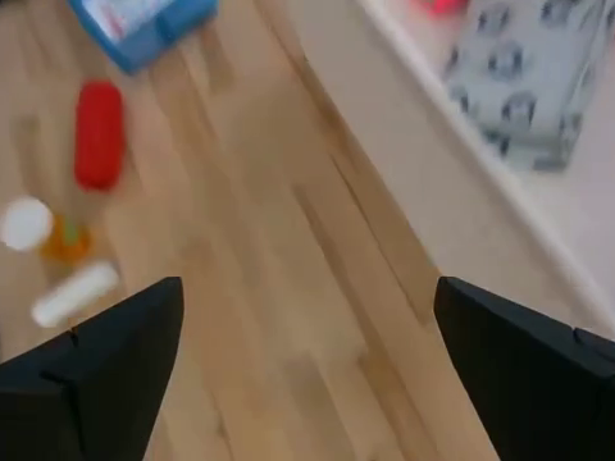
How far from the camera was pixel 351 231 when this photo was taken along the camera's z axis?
36.7 cm

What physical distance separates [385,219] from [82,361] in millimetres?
322

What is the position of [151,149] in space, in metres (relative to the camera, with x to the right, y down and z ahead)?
(-0.160, -0.084, 0.419)

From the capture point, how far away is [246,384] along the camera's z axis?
1.122 ft

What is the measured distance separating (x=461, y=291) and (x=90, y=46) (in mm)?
525

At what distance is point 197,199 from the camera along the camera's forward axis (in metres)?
0.396

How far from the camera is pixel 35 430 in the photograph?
4.8cm

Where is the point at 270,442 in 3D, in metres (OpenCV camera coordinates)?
(-0.029, 0.168, 0.328)

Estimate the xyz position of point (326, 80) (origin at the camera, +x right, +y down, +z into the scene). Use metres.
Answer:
(0.017, -0.142, 0.396)

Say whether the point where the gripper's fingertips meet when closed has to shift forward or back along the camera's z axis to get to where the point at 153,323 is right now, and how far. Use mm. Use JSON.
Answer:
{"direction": "back", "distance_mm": 27}

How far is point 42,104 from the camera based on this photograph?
17.94 inches

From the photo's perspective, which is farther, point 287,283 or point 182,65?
point 182,65

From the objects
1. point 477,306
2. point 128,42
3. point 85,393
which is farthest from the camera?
point 128,42

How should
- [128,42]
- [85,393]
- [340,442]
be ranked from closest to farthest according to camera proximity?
1. [85,393]
2. [340,442]
3. [128,42]

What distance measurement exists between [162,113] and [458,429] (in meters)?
0.395

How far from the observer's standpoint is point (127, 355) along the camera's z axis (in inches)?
2.81

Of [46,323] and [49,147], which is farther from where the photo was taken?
[49,147]

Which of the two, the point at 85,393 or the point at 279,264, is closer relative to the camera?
the point at 85,393

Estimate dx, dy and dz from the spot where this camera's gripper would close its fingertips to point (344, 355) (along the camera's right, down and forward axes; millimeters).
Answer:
(26, 82, 229)

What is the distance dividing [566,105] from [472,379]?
308 mm

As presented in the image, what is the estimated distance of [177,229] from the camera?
0.389m

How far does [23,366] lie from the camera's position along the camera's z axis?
58mm

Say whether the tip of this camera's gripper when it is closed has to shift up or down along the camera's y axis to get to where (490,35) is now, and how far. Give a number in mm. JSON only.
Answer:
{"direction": "up", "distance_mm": 177}

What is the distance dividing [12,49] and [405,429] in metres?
0.600

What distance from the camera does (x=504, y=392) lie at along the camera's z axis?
0.274 feet

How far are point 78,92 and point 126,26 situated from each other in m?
0.098

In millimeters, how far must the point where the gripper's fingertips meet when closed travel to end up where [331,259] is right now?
253
